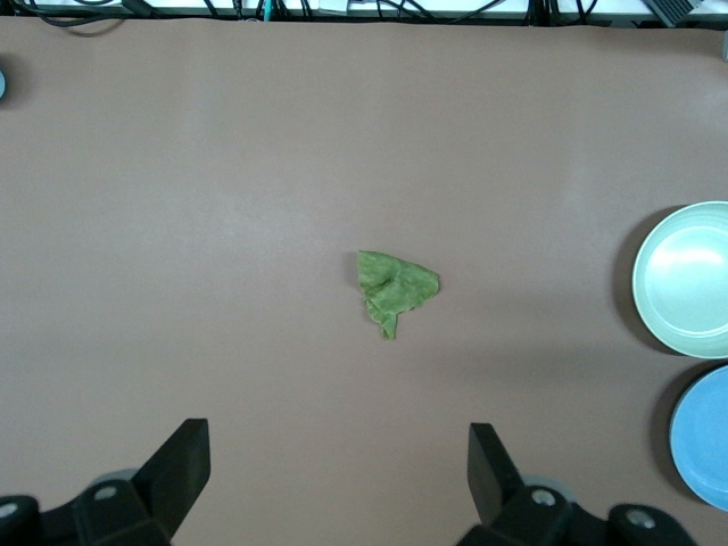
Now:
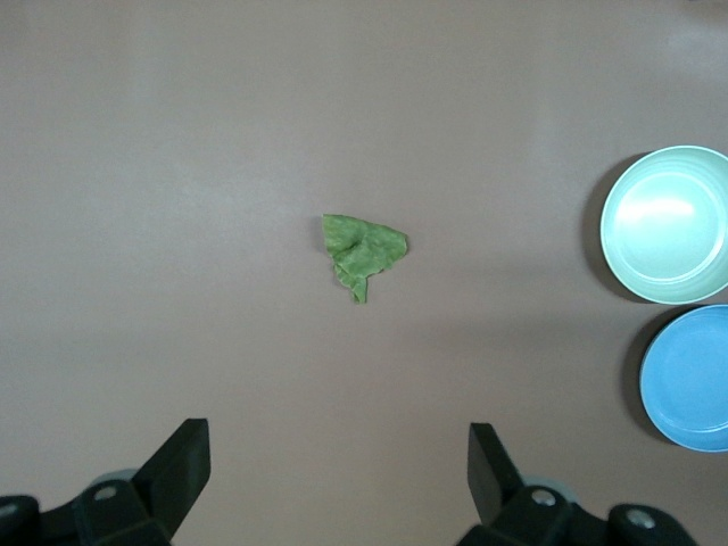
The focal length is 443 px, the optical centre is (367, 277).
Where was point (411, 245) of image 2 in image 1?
[442, 284]
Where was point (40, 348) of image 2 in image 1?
[73, 365]
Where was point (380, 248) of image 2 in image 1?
[412, 286]
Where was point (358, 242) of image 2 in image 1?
[391, 279]
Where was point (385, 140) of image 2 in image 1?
[422, 181]
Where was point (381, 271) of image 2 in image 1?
[412, 309]
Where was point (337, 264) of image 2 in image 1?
[369, 299]
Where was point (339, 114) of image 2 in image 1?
[379, 154]
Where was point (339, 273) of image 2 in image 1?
[370, 309]
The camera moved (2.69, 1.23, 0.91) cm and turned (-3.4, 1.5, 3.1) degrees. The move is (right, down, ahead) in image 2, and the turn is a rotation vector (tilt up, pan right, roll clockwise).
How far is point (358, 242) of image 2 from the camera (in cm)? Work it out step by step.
Same point in image 1: (391, 279)
Lens distortion: small
Without the rotation = (391, 279) rotated by (3.4, -1.5, -3.1) degrees = (379, 252)
Disparity in x = 379 − 358 = 21 px
Pixels from centre = 379 − 367 = 12 px
Depth = (focal length × move right − pixels from centre × move ahead) / disparity = (443 × 2.69 − 12 × 0.91) / 21 = (1191.67 − 10.92) / 21 = 1180.75 / 21 = 56.2 cm
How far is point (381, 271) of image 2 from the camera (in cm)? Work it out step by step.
Same point in image 1: (412, 309)
Lens distortion: small
Without the rotation = (412, 309) rotated by (3.4, -1.5, -3.1) degrees = (401, 280)
Disparity in x = 401 − 381 = 20 px
Pixels from centre = 401 − 367 = 34 px
Depth = (focal length × move right − pixels from centre × move ahead) / disparity = (443 × 2.69 − 34 × 0.91) / 20 = (1191.67 − 30.94) / 20 = 1160.73 / 20 = 58.0 cm
